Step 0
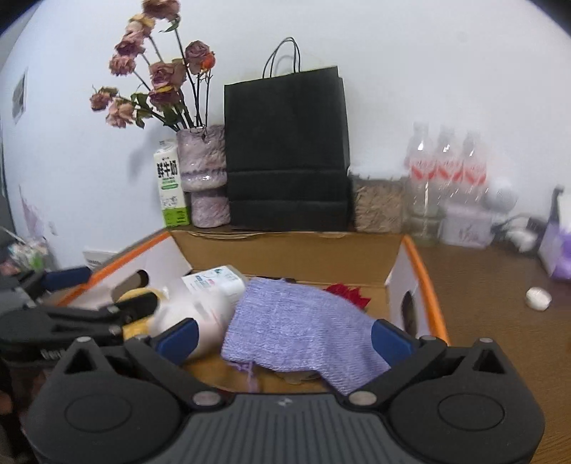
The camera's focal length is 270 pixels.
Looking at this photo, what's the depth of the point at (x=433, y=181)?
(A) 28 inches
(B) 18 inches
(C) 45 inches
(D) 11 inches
B
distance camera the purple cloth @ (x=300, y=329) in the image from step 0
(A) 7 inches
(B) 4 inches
A
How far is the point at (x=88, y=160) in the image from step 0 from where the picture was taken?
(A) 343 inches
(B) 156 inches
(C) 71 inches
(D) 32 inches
D
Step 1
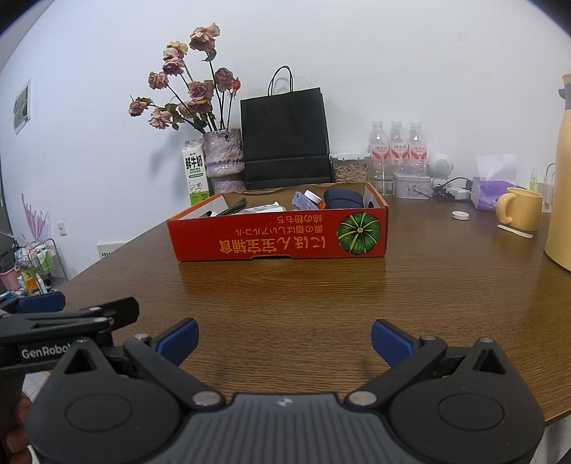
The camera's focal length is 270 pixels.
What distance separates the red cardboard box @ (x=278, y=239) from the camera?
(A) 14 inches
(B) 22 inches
A
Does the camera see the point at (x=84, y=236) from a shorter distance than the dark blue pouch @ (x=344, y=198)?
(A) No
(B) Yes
A
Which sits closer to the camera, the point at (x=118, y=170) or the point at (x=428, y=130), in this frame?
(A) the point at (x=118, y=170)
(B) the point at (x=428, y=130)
B
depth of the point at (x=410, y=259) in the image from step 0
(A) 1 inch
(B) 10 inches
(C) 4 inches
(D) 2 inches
B
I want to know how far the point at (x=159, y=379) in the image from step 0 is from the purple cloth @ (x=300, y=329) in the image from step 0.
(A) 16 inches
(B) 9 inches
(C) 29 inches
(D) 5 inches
D
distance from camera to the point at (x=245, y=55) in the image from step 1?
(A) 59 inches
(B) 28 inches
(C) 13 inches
B
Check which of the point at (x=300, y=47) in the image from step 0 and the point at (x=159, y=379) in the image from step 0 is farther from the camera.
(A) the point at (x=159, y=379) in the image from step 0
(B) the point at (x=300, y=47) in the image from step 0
B
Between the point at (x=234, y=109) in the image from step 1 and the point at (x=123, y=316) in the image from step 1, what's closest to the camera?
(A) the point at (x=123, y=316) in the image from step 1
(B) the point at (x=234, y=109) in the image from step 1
A
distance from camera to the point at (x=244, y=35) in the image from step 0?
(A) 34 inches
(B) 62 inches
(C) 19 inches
C
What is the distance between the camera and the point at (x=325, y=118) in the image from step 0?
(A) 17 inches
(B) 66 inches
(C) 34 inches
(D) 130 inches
A
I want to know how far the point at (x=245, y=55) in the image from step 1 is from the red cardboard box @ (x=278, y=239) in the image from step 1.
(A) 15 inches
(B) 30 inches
B
